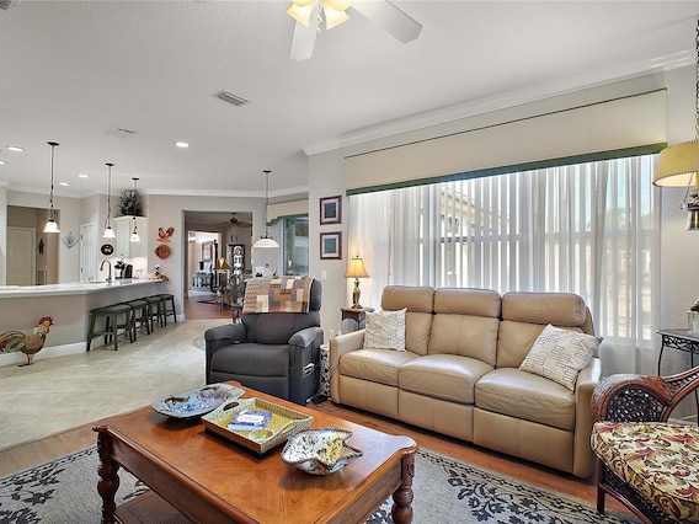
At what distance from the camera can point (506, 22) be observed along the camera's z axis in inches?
89.3

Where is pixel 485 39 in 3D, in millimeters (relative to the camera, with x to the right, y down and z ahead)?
(925, -1513, 2441)

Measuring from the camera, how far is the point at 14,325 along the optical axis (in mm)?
4479

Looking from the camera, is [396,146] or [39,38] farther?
[396,146]

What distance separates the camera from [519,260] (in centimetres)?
320

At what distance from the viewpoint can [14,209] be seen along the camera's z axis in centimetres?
803

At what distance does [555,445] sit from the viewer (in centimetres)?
212

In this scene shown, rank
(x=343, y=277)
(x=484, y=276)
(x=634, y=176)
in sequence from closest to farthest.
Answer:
(x=634, y=176) → (x=484, y=276) → (x=343, y=277)

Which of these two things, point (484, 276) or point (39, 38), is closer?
point (39, 38)

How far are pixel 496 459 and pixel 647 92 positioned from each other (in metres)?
2.86

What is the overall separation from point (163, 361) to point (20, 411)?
1610mm

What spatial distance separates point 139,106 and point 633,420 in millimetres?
4481

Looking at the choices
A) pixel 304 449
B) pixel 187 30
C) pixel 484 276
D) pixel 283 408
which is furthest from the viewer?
pixel 484 276

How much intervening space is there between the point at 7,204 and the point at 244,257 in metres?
6.29

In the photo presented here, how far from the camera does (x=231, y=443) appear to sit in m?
1.53

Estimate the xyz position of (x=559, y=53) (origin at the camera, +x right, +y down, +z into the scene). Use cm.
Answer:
(153, -152, 262)

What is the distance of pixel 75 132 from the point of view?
4.18m

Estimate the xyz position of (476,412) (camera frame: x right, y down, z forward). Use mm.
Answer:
(864, 1023, 2435)

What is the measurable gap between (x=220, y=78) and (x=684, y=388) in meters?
3.63

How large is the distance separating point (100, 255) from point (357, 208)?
632cm

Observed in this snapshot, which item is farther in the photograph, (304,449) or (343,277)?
(343,277)

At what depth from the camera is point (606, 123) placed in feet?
9.21

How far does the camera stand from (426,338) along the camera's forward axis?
10.7ft
